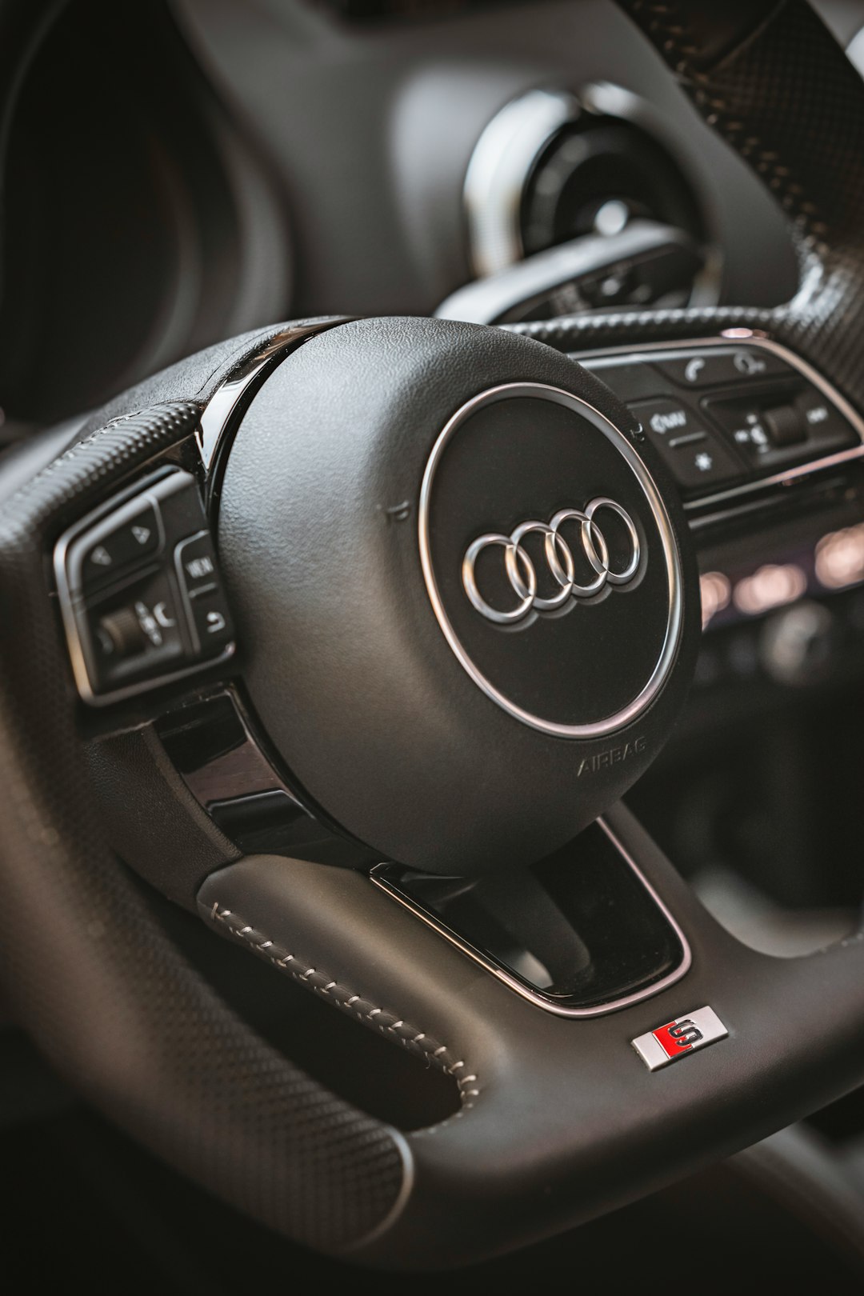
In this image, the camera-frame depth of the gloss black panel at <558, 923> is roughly 56.0 centimetres.
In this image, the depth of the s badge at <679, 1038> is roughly 52.5 centimetres.
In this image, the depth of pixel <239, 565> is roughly 50.5 centimetres.
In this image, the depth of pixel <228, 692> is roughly 50.8 centimetres.
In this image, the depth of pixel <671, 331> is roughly 65.2 centimetres.
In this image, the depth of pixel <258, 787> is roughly 51.9 centimetres.
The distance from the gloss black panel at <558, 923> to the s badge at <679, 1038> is 5.2 centimetres.
